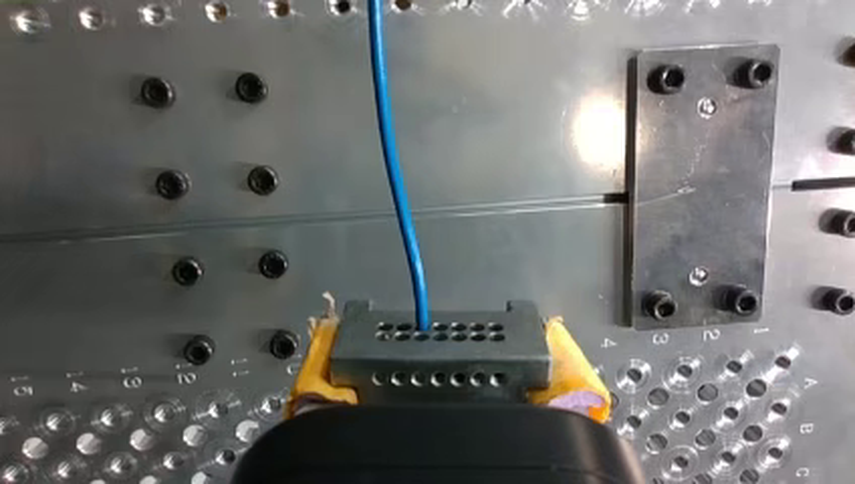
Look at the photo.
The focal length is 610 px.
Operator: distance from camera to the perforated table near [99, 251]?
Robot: 21.4 centimetres
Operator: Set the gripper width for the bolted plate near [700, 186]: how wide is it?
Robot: 5.1 centimetres
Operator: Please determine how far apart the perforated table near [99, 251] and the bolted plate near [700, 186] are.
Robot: 21.3 centimetres
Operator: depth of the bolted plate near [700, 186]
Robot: 21.7 centimetres
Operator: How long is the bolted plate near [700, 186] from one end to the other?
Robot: 9.9 centimetres
